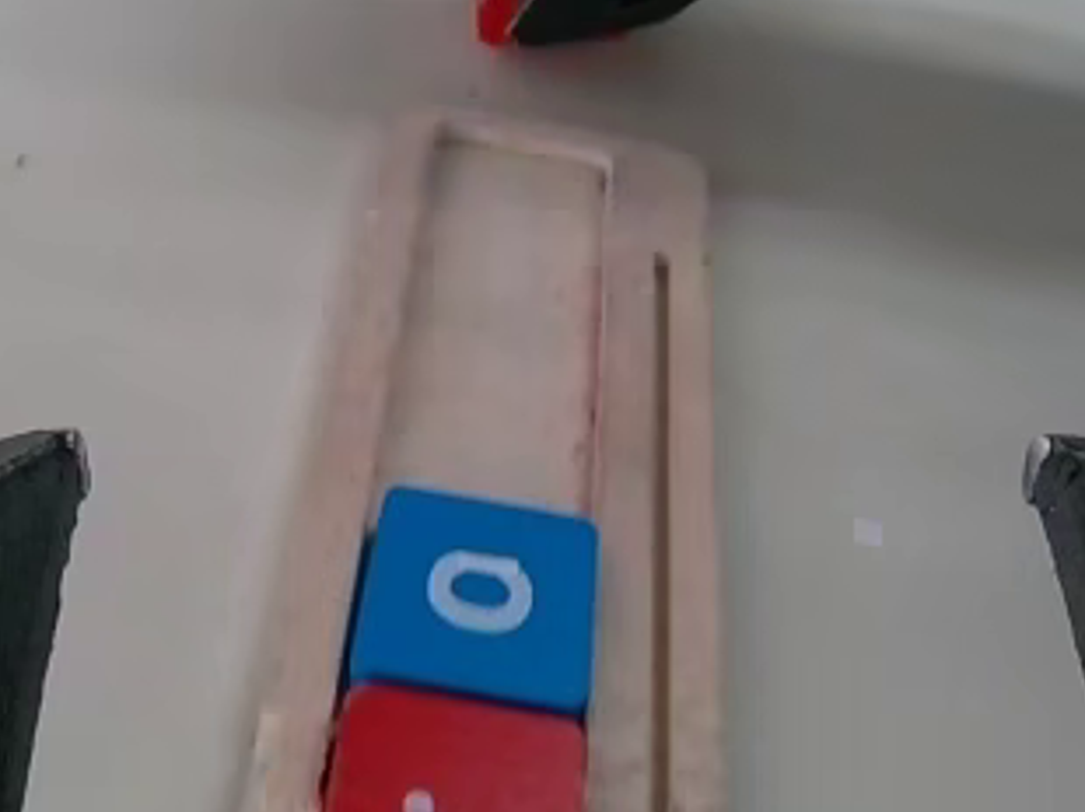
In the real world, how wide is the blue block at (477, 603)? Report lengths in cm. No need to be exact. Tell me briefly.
3 centimetres or so.
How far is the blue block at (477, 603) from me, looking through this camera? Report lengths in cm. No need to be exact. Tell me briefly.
18 centimetres, roughly.
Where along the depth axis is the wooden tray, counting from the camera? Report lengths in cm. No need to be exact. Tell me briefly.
That's 23 centimetres.
